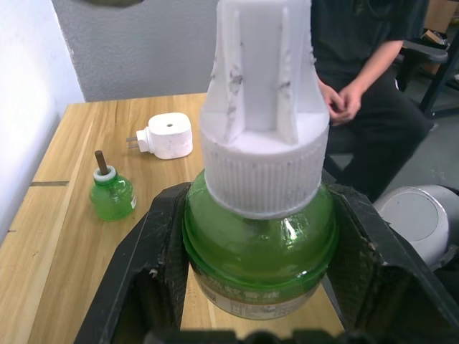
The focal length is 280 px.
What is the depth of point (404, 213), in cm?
29.6
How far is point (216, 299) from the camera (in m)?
0.075
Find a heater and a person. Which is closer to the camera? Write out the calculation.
Heater: pixel (166, 137), depth ≈ 34.3 cm
Person: pixel (366, 94), depth ≈ 89.5 cm
Comparison: 34.3 < 89.5
Answer: heater
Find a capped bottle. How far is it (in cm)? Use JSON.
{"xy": [259, 237], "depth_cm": 6.3}
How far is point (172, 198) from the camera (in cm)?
7.6
